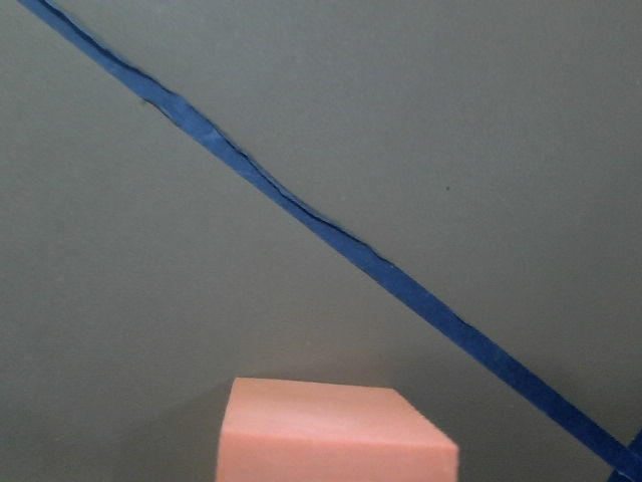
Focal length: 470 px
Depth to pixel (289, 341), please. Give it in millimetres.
179 millimetres

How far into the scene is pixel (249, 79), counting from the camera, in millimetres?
184 millimetres

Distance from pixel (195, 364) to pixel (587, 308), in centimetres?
16.1 centimetres

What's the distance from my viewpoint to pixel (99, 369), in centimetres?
16.9 centimetres

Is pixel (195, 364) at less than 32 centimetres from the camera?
yes

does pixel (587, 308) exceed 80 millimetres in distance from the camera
yes

